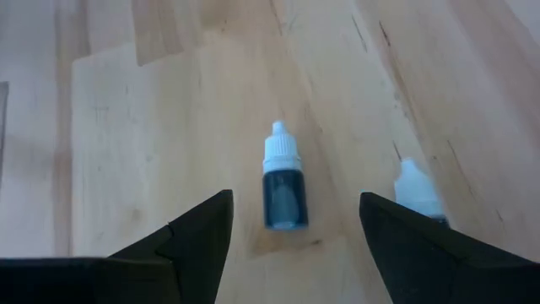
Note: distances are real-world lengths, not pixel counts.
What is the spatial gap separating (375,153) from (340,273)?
2.21 inches

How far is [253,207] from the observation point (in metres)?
0.129

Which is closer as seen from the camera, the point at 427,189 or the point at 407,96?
the point at 427,189

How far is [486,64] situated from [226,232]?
14.6 centimetres

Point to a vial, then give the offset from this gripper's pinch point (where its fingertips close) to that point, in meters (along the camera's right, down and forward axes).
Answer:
(283, 186), offset (-0.006, -0.006, 0.003)

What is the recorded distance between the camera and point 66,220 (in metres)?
0.141

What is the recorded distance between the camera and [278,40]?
15.5cm

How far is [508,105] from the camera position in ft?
0.414

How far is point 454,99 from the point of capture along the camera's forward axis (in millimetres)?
131

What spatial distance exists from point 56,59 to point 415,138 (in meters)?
0.219

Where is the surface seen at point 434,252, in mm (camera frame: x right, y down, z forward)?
(39, 23, 64)

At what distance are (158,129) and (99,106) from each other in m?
0.043

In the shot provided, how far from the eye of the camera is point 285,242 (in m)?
0.123

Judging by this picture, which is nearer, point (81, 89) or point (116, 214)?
point (116, 214)

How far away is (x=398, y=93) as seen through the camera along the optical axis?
13.6 cm

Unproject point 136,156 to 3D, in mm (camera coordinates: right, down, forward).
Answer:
(-73, 1, 146)

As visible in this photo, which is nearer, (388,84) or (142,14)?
(388,84)

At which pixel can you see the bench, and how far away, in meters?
(144, 127), 0.151 meters

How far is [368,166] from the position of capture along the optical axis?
0.127m
